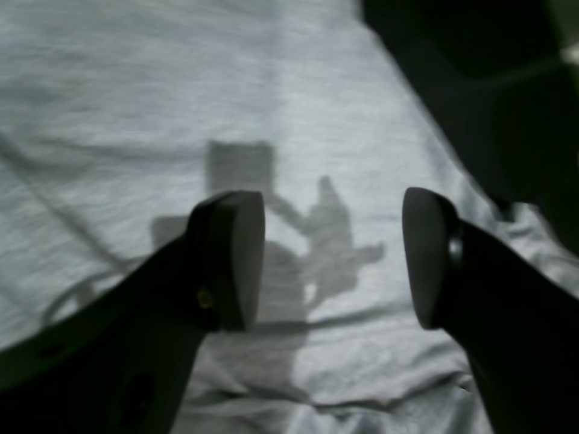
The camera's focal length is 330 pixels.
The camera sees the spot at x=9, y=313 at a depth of 7 inches.
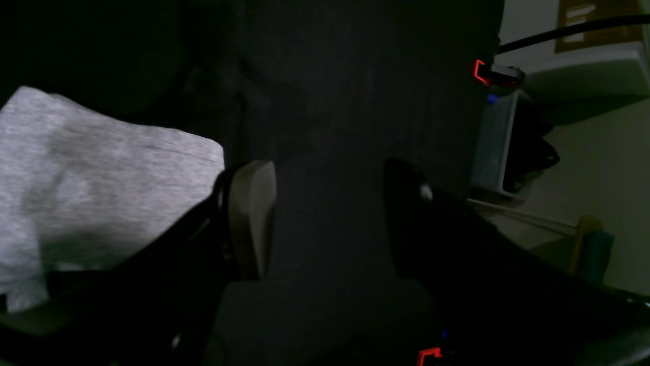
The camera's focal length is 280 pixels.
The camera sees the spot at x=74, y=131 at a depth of 7 inches.
